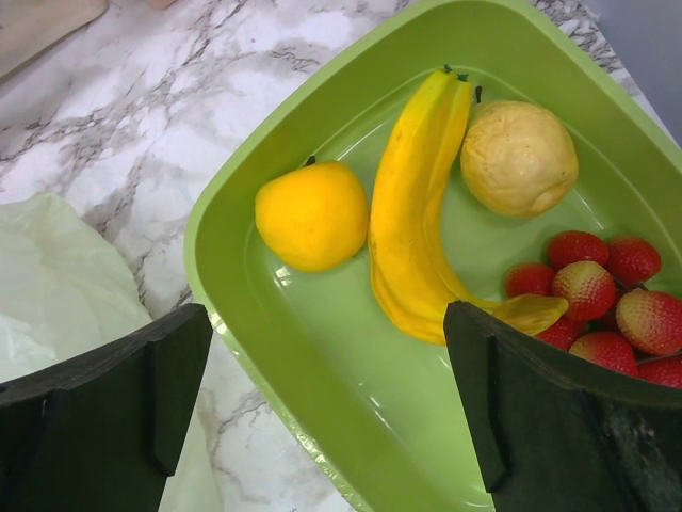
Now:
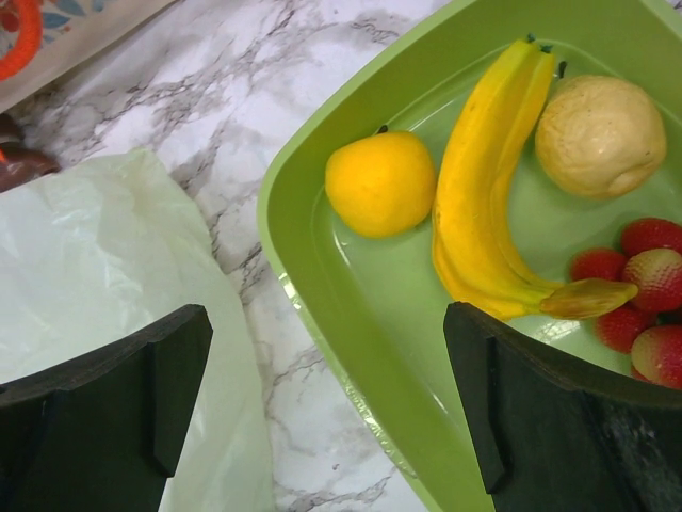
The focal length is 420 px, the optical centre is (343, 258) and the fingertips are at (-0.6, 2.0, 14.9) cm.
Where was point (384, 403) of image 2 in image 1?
[333, 438]
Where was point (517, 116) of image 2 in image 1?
[442, 142]
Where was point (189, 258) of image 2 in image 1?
[111, 309]
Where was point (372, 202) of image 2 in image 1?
[307, 236]
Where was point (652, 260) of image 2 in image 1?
[577, 273]
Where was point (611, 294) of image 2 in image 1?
[545, 312]
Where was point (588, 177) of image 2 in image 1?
[513, 198]
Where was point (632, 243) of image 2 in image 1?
[557, 257]
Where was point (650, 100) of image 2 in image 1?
[560, 123]
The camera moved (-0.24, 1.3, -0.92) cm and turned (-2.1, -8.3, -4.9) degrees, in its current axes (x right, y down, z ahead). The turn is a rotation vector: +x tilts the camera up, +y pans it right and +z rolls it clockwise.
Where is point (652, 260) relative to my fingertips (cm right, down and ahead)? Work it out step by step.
In image 1: (577, 273)
Lens distortion: small
With the camera's turn undone = (577, 273) rotated by (2.1, 8.3, 4.9) degrees = (662, 283)
Disparity in y = 283 - 260 = 23 px
Pixels from centre = 283 - 258 = 25 px
Depth = (focal length × move down - pixels from centre × move ahead) / disparity = (420 × 1.3 - 25 × (-0.92)) / 23 = (546 - (-23)) / 23 = 569 / 23 = 24.7 cm
Right of the camera ≈ 18.5 cm
Down from the camera ≈ 0.1 cm
From the fingertips = (right, down, depth) - fingertips = (18.5, 0.1, 24.7) - (-0.6, 2.0, 14.9) = (19.1, -1.9, 9.8) cm
Would the fingertips close on that exact spot? no
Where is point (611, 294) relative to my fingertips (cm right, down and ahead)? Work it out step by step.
In image 1: (545, 312)
Lens distortion: small
With the camera's turn undone = (545, 312) rotated by (2.1, 8.3, 4.9) degrees = (619, 321)
Disparity in y = 321 - 294 = 27 px
Pixels from centre = 321 - 258 = 63 px
Depth = (focal length × move down - pixels from centre × move ahead) / disparity = (420 × 1.3 - 63 × (-0.92)) / 27 = (546 - (-57.96)) / 27 = 603.96 / 27 = 22.4 cm
Right of the camera ≈ 14.5 cm
Down from the camera ≈ 2.0 cm
From the fingertips = (right, down, depth) - fingertips = (14.5, 2.0, 22.4) - (-0.6, 2.0, 14.9) = (15.1, 0.0, 7.5) cm
Would the fingertips close on that exact spot? no
